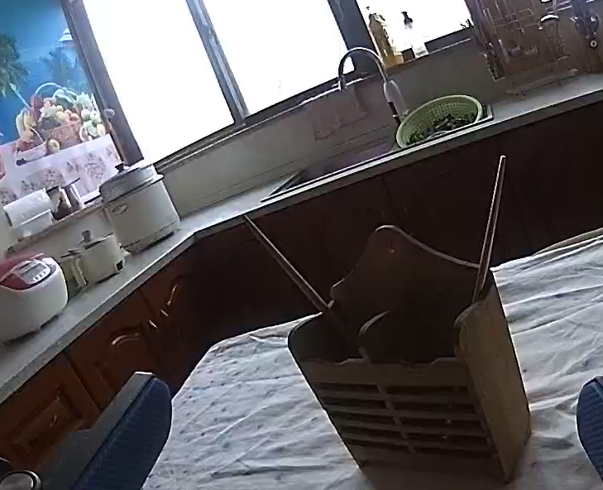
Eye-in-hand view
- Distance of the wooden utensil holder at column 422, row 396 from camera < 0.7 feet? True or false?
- False
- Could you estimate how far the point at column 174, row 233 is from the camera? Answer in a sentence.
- The camera is 6.5 feet from the point at column 174, row 233.
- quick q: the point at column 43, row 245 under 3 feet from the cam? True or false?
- False
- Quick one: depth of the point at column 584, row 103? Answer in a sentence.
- The depth is 4.0 feet.
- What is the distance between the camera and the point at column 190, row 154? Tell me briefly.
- 7.9 feet or so.
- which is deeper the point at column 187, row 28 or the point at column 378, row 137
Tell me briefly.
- The point at column 187, row 28, I'd say.
